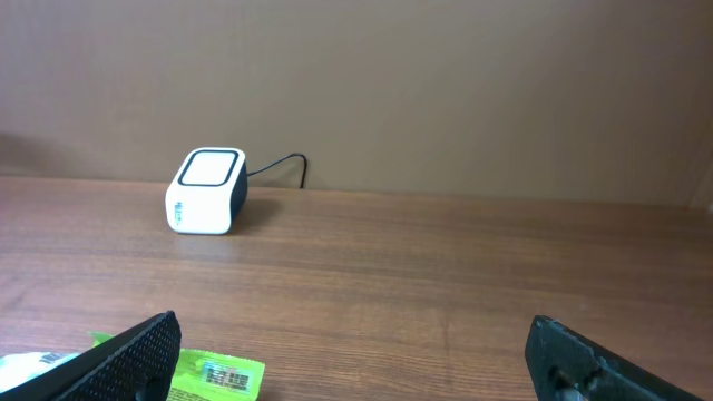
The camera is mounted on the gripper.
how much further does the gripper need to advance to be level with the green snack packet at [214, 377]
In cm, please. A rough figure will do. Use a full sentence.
In the gripper's forward direction, the gap from the tips to the green snack packet at [214, 377] measures 12 cm.

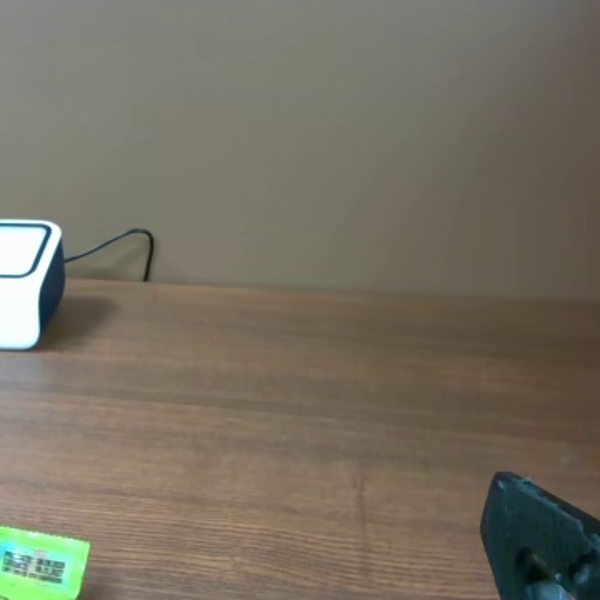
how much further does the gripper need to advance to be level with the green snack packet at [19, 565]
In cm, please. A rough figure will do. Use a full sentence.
In the gripper's forward direction, the gap from the tips to the green snack packet at [19, 565] measures 11 cm.

